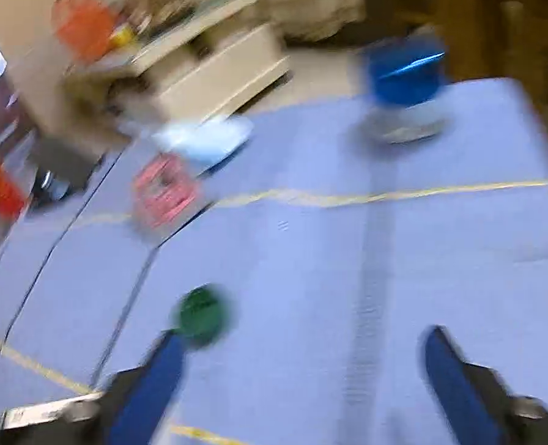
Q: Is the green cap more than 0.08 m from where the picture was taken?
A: yep
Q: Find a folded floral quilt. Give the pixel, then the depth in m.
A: This image doesn't seem to have a folded floral quilt in it.
